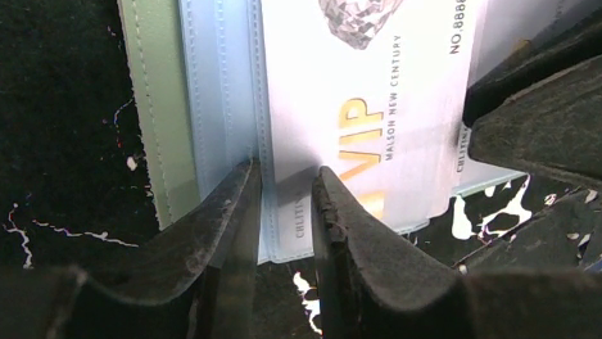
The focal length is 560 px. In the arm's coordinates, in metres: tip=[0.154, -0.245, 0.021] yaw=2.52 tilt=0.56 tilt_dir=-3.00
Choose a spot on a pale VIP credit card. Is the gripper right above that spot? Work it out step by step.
Pale VIP credit card: at (372, 76)
Spot straight below the gripper: (281, 173)
Gap right in the picture ≈ 0.024 m
Gap up in the picture ≈ 0.026 m
Picture right, in the arm's axes = (cos(yaw), sin(yaw)) = (cos(2.52), sin(2.52)) = (-0.813, 0.582)
Picture up, in the arm's axes = (-sin(yaw), cos(yaw)) = (-0.582, -0.813)
Move = gap right × picture right + gap up × picture up = 0.024 × (-0.813, 0.582) + 0.026 × (-0.582, -0.813) = (-0.035, -0.007) m
New position = tip + move = (0.154, -0.245) + (-0.035, -0.007) = (0.119, -0.252) m
Length of the move = √((-0.035)² + (-0.007)²) = 0.036 m
Lined up (within 0.02 m)? 0.036 ≥ 0.02, so no
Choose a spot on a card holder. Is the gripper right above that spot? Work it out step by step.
Card holder: at (141, 50)
Spot straight below the gripper: (281, 173)
Gap right in the picture ≈ -0.032 m
Gap up in the picture ≈ 0.039 m
Picture right, in the arm's axes = (cos(yaw), sin(yaw)) = (cos(2.52), sin(2.52)) = (-0.813, 0.582)
Picture up, in the arm's axes = (-sin(yaw), cos(yaw)) = (-0.582, -0.813)
Move = gap right × picture right + gap up × picture up = -0.032 × (-0.813, 0.582) + 0.039 × (-0.582, -0.813) = (0.003, -0.050) m
New position = tip + move = (0.154, -0.245) + (0.003, -0.050) = (0.157, -0.295) m
Length of the move = √(0.003² + (-0.050)²) = 0.050 m
Lined up (within 0.02 m)? 0.050 ≥ 0.02, so no
